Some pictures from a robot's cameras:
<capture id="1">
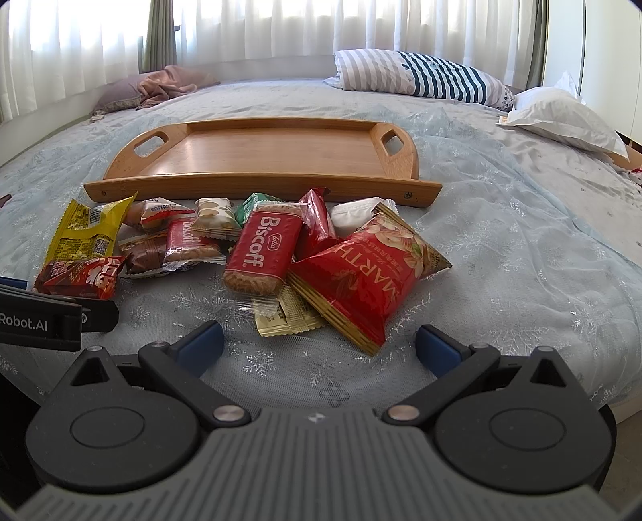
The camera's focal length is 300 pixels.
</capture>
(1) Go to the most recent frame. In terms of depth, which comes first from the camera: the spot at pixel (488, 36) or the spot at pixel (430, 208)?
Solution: The spot at pixel (430, 208)
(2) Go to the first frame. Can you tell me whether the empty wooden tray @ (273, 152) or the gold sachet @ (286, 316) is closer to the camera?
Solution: The gold sachet
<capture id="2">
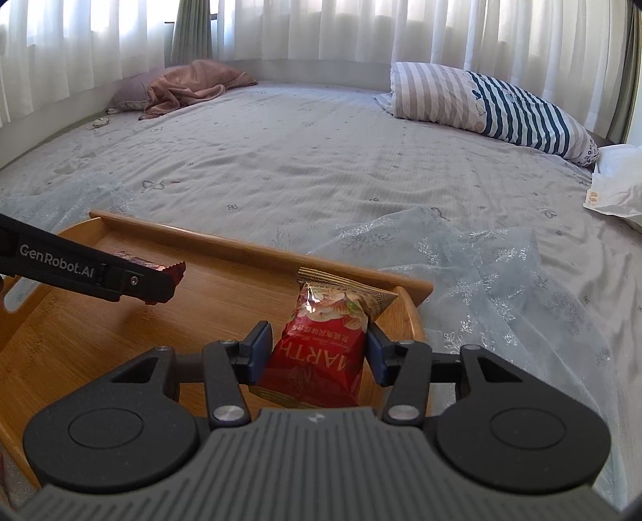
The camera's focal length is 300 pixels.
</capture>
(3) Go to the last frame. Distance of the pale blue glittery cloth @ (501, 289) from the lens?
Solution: 23.9 cm
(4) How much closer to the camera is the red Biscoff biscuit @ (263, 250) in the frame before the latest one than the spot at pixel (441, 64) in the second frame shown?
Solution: 92.3 cm
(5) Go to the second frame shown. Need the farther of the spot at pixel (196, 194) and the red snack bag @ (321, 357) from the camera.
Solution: The spot at pixel (196, 194)
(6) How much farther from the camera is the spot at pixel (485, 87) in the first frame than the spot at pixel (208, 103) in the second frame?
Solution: 18.7 cm
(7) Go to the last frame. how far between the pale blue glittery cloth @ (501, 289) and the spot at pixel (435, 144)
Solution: 51.8 cm
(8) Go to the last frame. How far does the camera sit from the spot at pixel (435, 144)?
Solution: 64.7 cm
